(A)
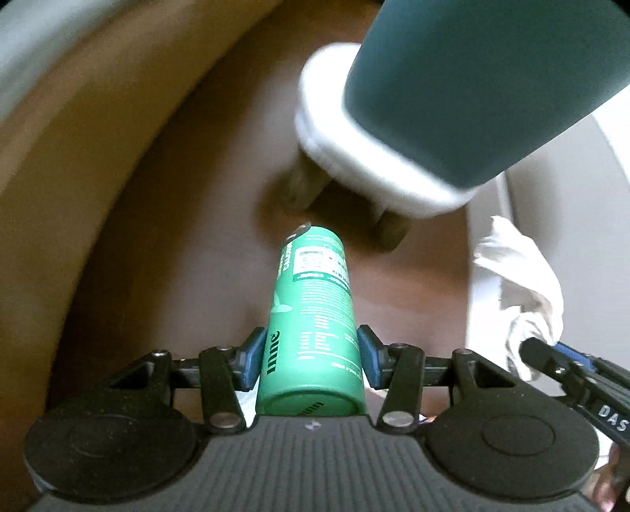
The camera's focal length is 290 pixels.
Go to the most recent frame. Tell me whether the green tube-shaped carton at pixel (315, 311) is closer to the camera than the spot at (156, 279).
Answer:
yes
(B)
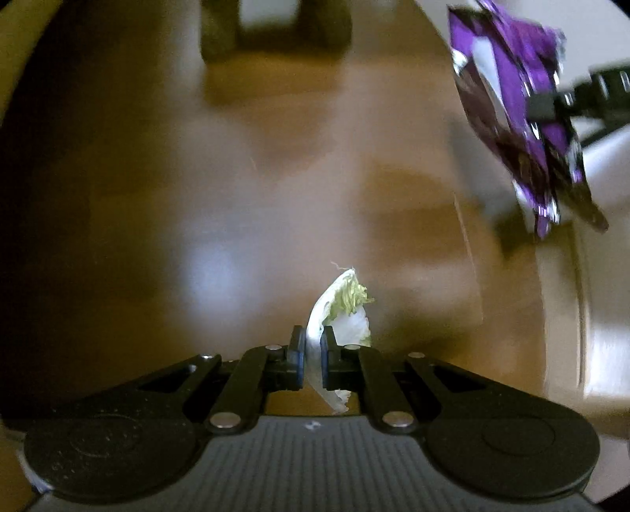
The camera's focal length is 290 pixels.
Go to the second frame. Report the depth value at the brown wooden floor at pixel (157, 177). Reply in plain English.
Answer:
From where the picture was taken, the brown wooden floor at pixel (157, 177) is about 0.250 m away.
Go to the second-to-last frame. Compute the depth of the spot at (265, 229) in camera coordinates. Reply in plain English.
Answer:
The photo places the spot at (265, 229) at a depth of 0.377 m.
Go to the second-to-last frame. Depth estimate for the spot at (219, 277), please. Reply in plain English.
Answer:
The camera sees the spot at (219, 277) at a depth of 0.340 m.
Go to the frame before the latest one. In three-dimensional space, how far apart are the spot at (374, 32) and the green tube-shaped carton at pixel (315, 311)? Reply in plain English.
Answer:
The distance separating the spot at (374, 32) and the green tube-shaped carton at pixel (315, 311) is roughly 0.214 m.
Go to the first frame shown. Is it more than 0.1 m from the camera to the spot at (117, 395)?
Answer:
no
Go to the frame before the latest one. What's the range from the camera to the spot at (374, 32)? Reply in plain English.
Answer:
The depth at the spot at (374, 32) is 0.177 m.
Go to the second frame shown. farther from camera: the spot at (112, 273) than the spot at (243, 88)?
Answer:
no
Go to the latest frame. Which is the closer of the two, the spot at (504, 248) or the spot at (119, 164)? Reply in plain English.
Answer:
Between the spot at (504, 248) and the spot at (119, 164), the lens is nearest to the spot at (119, 164).
